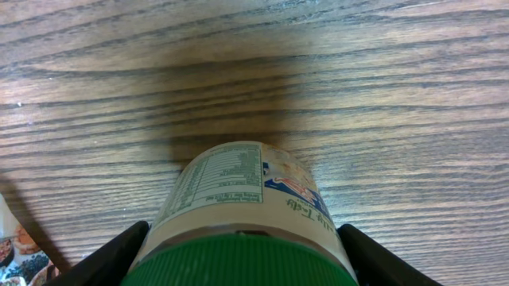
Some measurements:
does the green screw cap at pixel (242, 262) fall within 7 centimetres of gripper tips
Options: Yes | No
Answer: Yes
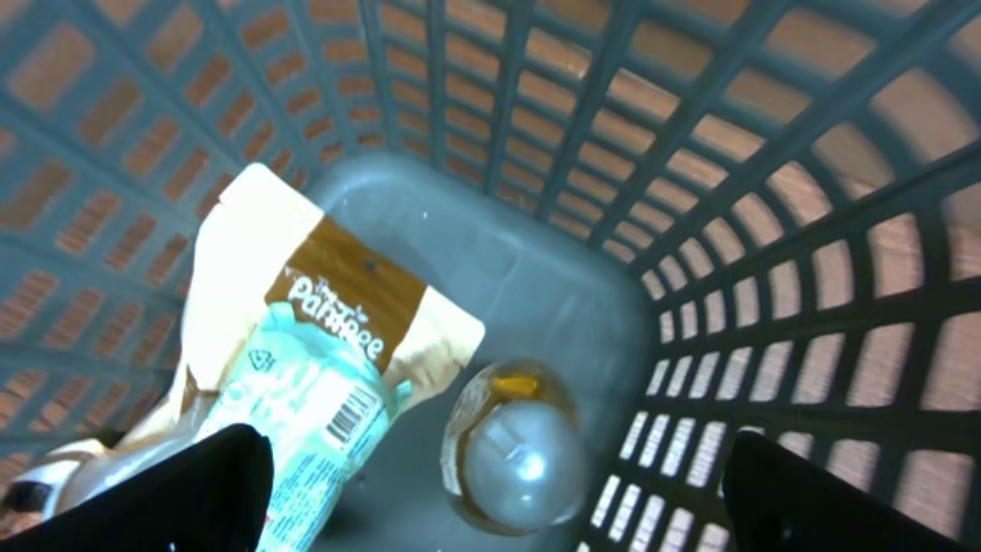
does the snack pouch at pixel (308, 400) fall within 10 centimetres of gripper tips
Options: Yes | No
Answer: No
